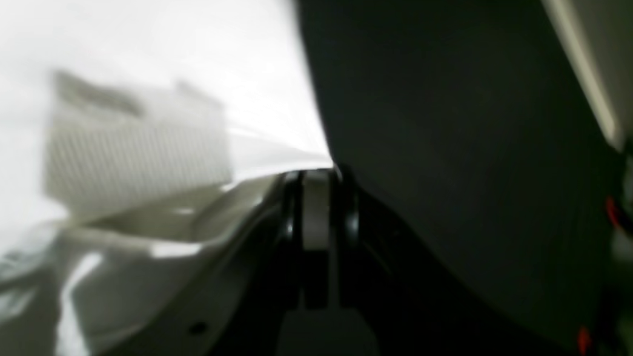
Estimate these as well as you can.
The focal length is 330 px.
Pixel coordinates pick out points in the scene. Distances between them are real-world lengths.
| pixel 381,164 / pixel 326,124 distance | 6.5 cm |
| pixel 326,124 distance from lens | 24.8 cm |
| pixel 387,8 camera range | 29.2 cm |
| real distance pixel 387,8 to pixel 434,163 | 14.6 cm |
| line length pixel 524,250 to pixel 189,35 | 46.0 cm |
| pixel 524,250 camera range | 43.1 cm |
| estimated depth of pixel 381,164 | 28.1 cm |
